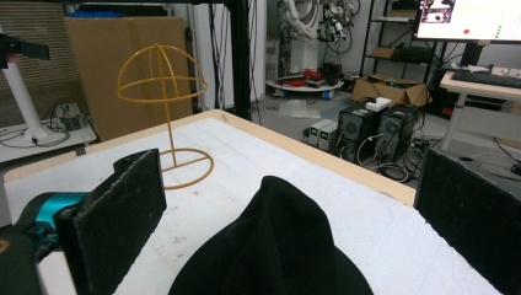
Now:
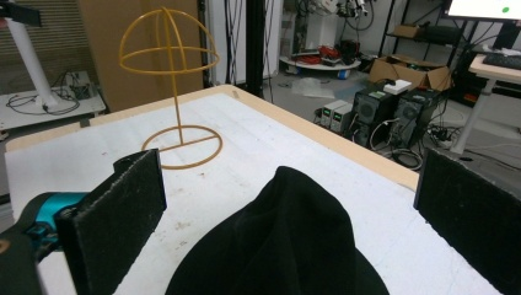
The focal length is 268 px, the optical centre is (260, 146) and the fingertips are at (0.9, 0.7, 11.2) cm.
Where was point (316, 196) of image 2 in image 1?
[296, 198]
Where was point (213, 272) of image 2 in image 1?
[209, 278]
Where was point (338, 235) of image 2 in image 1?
[318, 232]
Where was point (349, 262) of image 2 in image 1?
[329, 256]
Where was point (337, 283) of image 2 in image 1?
[319, 275]
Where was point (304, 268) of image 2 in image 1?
[289, 263]
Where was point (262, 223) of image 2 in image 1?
[249, 223]
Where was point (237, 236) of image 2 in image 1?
[230, 240]
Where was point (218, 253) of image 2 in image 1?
[213, 261]
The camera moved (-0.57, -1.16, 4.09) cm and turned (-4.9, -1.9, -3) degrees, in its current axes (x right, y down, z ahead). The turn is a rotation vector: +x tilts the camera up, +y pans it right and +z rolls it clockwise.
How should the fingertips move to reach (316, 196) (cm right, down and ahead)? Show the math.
Match in image 1: (296, 198)
Lens distortion: small
With the camera's turn undone = (296, 198) rotated by (4.9, 1.9, 3) degrees = (302, 177)
Shift in y = 177 − 196 = -19 px
Pixels from centre = 177 − 146 = 31 px
Depth = (focal length × move down − pixels from centre × move ahead) ÷ shift = (268 × (-1.16) − 31 × 4.09) ÷ (-19) = (-310.88 − 126.79) ÷ (-19) = -437.67 ÷ (-19) = 23.0 cm
Right of the camera = (x − centre x) × depth ÷ focal length = (316 − 260) × 23.0 ÷ 268 = 4.8 cm
Down from the camera = (y − centre y) × depth ÷ focal length = (196 − 146) × 23.0 ÷ 268 = 4.3 cm
Offset = (right, down, depth) − fingertips = (4.8, 4.3, 23.0) − (0.9, 0.7, 11.2) = (3.9, 3.6, 11.8) cm
Between the fingers? no
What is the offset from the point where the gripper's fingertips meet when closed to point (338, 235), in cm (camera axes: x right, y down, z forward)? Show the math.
Match in image 1: (318, 232)
Lens distortion: small
With the camera's turn undone = (318, 232) rotated by (4.9, 1.9, 3) degrees = (322, 211)
Shift in y = 211 − 235 = -24 px
Pixels from centre = 211 − 146 = 65 px
Depth = (focal length × move down − pixels from centre × move ahead) ÷ shift = (268 × (-1.16) − 65 × 4.09) ÷ (-24) = (-310.88 − 265.85) ÷ (-24) = -576.73 ÷ (-24) = 24.0 cm
Right of the camera = (x − centre x) × depth ÷ focal length = (338 − 260) × 24.0 ÷ 268 = 7.0 cm
Down from the camera = (y − centre y) × depth ÷ focal length = (235 − 146) × 24.0 ÷ 268 = 8.0 cm
Offset = (right, down, depth) − fingertips = (7.0, 8.0, 24.0) − (0.9, 0.7, 11.2) = (6.1, 7.3, 12.8) cm
Between the fingers? no
